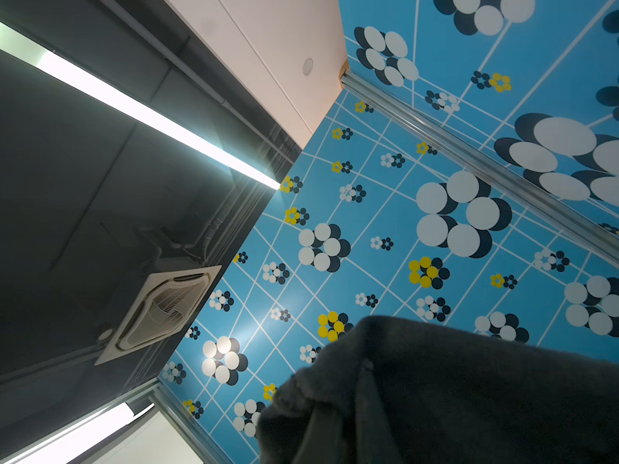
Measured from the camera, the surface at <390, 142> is 67.7 cm away.
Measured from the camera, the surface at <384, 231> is 67.2 cm away.
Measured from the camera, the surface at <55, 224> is 242.5 cm away.
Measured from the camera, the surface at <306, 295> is 73.2 cm away.
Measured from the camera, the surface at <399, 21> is 44.0 cm away.
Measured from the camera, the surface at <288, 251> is 75.6 cm away.
